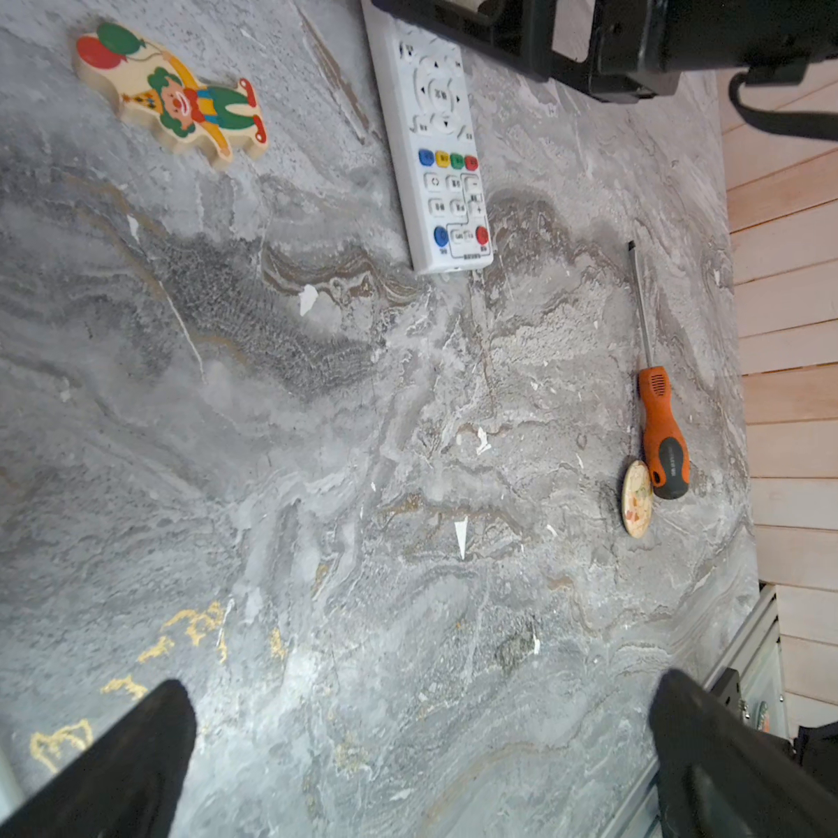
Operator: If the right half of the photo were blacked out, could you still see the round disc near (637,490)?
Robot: no
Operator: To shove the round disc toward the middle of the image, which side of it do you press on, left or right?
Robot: right
